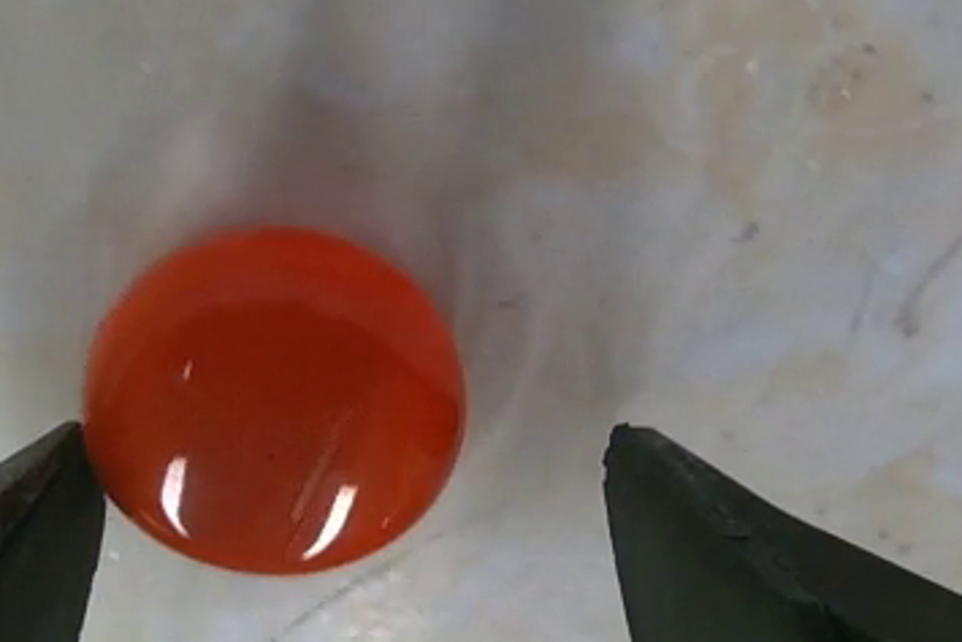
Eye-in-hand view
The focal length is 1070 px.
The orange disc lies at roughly 13.0 cm from the camera.
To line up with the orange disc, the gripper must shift left.
